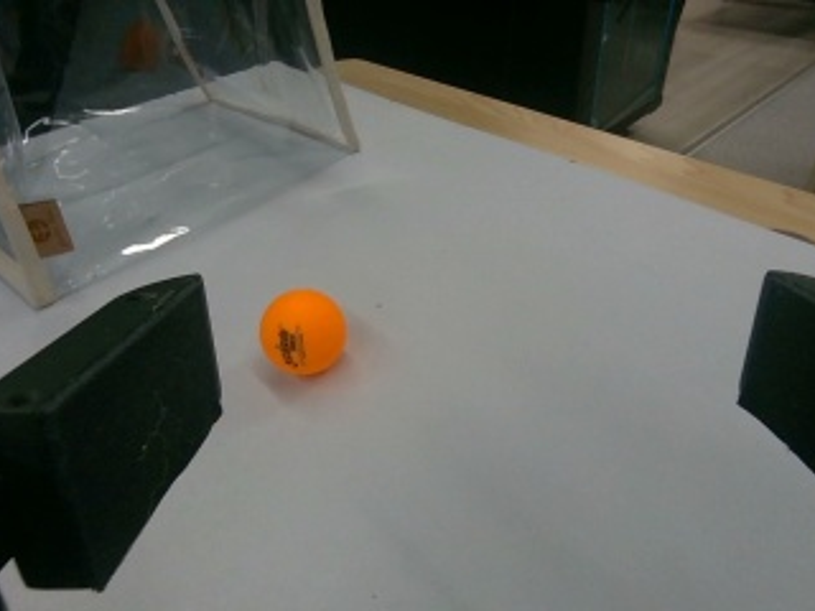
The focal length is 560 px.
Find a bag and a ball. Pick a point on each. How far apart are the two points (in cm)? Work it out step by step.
Bag: pixel (47, 227), depth ~ 30.4 cm
Ball: pixel (301, 334), depth ~ 24.3 cm
Difference in the image plane ~ 16.7 cm
Depth difference = 30.4 - 24.3 = 6.1 cm
Straight-line distance = sqrt(difference in the image plane**2 + depth difference**2) = sqrt(16.7**2 + 6.1**2) = 17.8 cm
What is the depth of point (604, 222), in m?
0.355
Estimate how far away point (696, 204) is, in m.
0.364
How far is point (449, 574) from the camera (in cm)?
19.4
